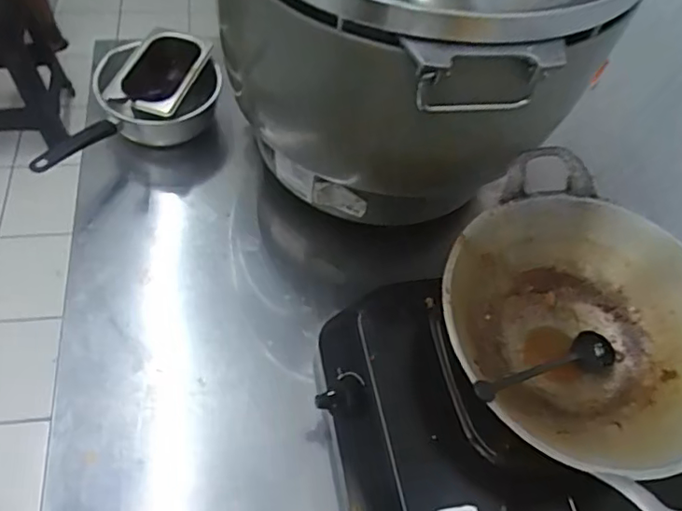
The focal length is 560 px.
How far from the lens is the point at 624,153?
3.427 feet

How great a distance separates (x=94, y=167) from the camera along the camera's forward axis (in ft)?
2.969

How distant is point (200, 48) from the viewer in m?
0.900

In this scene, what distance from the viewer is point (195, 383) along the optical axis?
0.681m

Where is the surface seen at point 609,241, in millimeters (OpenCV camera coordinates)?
(281, -15, 611)

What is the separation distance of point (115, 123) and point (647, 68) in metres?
0.862

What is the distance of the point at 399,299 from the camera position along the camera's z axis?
65.3 cm

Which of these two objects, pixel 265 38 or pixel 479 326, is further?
pixel 265 38

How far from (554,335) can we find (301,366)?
29.9 cm

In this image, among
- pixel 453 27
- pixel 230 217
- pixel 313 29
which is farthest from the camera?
pixel 230 217

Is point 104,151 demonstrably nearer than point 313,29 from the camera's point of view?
No

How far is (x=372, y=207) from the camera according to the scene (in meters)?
0.746

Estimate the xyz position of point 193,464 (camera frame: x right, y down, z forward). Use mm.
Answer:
(-167, 237, 624)

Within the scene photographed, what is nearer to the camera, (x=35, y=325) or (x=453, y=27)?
(x=453, y=27)

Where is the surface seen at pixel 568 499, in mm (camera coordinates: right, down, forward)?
(222, 239, 566)

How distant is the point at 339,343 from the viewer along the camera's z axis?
660 millimetres

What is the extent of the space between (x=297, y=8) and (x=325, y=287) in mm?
464

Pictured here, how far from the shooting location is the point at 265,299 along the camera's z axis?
761 mm

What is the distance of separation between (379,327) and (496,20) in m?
0.346

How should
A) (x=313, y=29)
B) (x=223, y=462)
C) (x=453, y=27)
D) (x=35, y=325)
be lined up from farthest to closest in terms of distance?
1. (x=35, y=325)
2. (x=223, y=462)
3. (x=313, y=29)
4. (x=453, y=27)

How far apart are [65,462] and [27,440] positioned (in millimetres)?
1060

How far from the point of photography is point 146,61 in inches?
37.75

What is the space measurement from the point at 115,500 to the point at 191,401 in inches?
5.25
